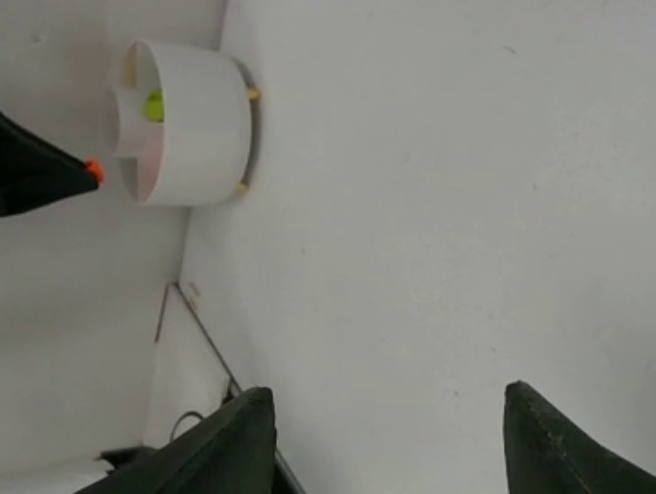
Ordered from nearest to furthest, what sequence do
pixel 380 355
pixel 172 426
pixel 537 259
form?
pixel 537 259 → pixel 380 355 → pixel 172 426

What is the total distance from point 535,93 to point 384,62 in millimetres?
150

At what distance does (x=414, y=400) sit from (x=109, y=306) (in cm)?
50.1

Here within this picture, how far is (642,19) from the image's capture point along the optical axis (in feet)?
1.094

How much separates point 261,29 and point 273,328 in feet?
0.892

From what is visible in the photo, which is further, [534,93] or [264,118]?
[264,118]

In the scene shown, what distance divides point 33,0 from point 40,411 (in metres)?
0.492

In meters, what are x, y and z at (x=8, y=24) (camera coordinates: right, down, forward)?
(-0.277, -0.193, 0.677)

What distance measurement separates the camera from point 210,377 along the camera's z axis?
0.801 m

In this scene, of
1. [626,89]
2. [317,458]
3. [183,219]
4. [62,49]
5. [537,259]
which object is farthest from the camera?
[183,219]

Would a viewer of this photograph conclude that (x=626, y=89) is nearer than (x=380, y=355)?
Yes

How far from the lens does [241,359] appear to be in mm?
741

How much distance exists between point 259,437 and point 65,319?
78.4 centimetres

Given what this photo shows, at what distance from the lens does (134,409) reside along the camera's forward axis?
3.250ft

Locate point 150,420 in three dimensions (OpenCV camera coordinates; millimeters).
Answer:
(-240, 238, 993)

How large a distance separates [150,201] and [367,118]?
242 mm

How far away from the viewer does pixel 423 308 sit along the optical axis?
48.2 centimetres

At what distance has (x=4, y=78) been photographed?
69.9 centimetres

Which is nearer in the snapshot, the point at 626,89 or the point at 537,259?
the point at 626,89

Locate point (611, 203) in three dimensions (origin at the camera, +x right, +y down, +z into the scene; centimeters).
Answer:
(14.3, -2.2, 34.9)

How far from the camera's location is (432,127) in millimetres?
470

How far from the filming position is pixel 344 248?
0.567 metres

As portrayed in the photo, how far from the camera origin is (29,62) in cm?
70.2
